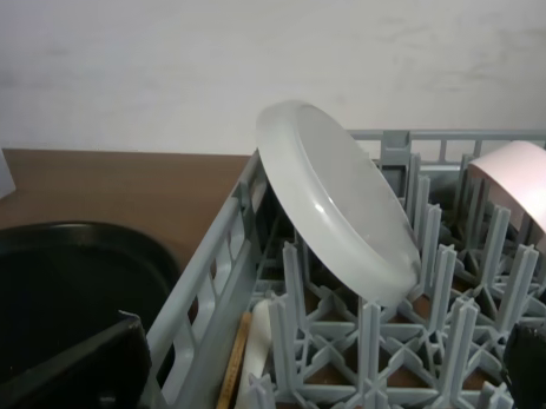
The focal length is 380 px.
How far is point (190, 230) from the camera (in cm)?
45.6
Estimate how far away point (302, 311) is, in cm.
29.3
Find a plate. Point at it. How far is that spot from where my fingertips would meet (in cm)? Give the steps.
Where the fingertips would meet: pixel (327, 341), depth ≈ 9.5 cm
Plate: pixel (337, 202), depth ≈ 24.9 cm
Ahead = object depth − fingertip depth = 24.9 − 9.5 = 15.4 cm
Right of the fingertips ≈ 0.7 cm
Down from the fingertips ≈ -3.4 cm
Total distance = √(ahead² + right² + down²) = √(15.4² + 0.7² + (-3.4)²) = 15.8 cm
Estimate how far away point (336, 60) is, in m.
0.563
